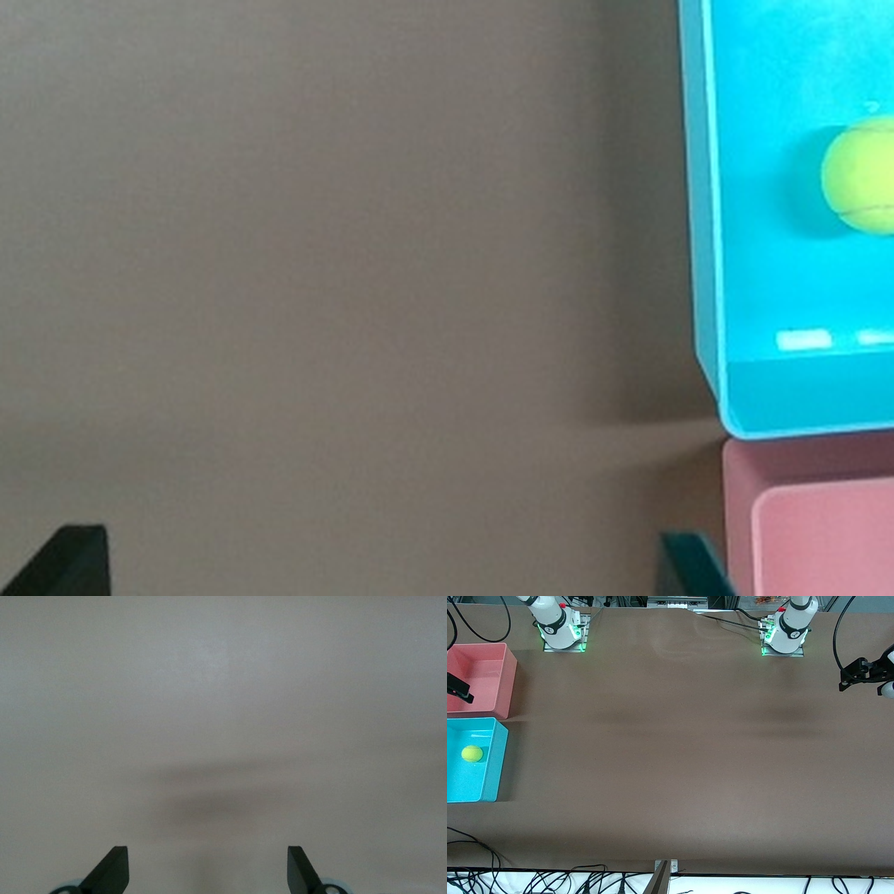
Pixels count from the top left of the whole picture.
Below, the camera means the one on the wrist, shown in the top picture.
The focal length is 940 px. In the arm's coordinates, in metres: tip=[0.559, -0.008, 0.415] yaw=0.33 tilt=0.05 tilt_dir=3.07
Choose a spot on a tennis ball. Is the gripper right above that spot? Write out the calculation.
Tennis ball: at (881, 174)
Where the gripper would land: (459, 246)
Gap right in the picture: about 0.233 m
Gap up in the picture: about 0.045 m
Picture right, in the arm's axes = (cos(yaw), sin(yaw)) = (cos(0.33), sin(0.33)) = (0.946, 0.324)
Picture up, in the arm's axes = (-sin(yaw), cos(yaw)) = (-0.324, 0.946)
Move = gap right * picture right + gap up * picture up = 0.233 * (0.946, 0.324) + 0.045 * (-0.324, 0.946) = (0.206, 0.118) m
New position = tip + move = (0.559, -0.008) + (0.206, 0.118) = (0.765, 0.110) m
Length of the move = sqrt(0.206^2 + 0.118^2) = 0.237 m
Lined up (within 0.02 m)? 0.237 >= 0.02, so no
